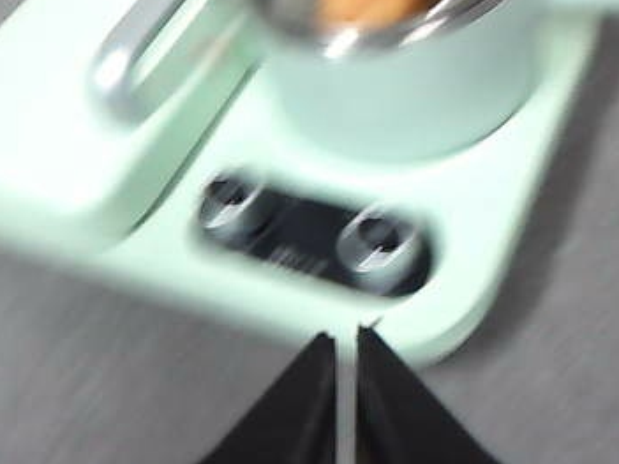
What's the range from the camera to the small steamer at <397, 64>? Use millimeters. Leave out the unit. 351
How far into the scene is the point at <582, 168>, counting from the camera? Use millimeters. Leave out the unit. 444
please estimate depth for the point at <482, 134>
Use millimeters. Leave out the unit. 401
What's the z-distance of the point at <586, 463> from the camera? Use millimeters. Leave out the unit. 356
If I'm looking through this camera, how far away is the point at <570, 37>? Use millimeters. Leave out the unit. 427
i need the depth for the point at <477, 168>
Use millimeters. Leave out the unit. 394
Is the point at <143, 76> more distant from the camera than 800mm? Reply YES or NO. NO
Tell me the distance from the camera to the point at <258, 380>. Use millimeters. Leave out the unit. 421
